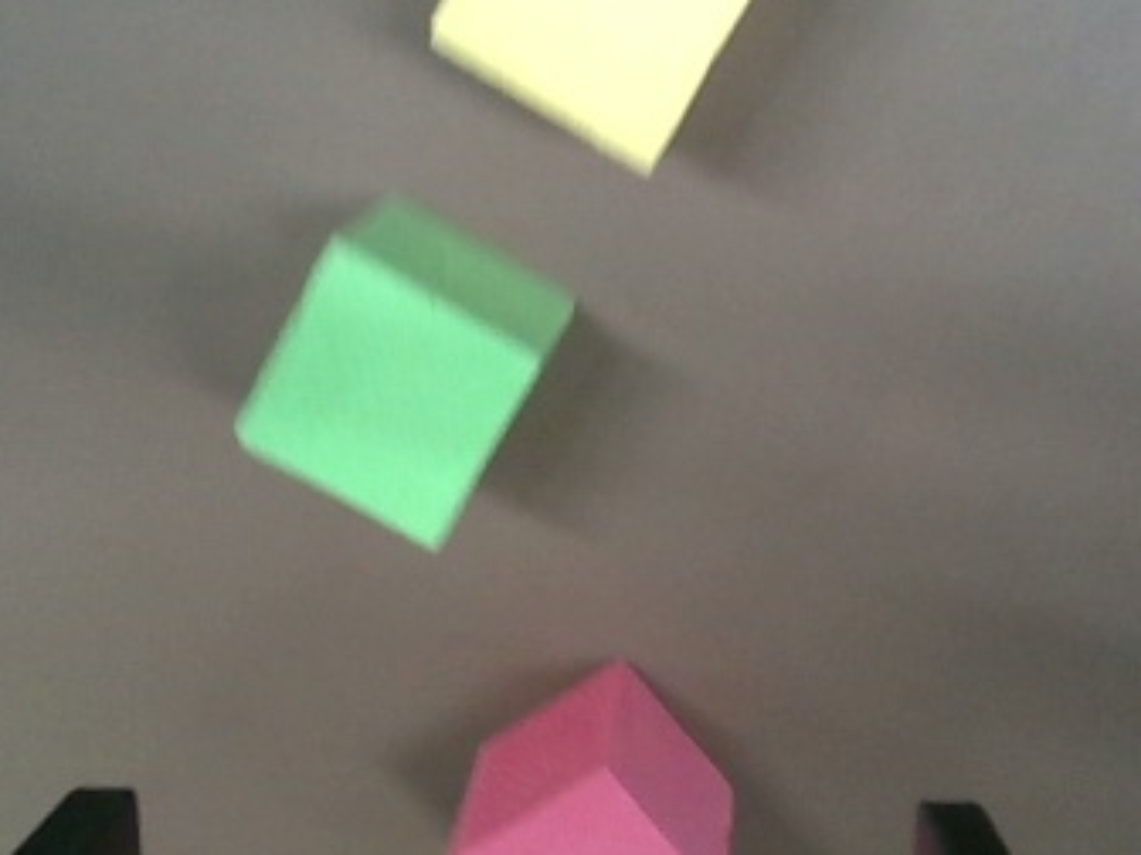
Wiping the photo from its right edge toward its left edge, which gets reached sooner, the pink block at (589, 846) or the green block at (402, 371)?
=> the pink block
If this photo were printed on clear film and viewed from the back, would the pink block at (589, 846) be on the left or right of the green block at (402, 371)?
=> left
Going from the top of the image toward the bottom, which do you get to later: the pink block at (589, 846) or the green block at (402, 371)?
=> the pink block
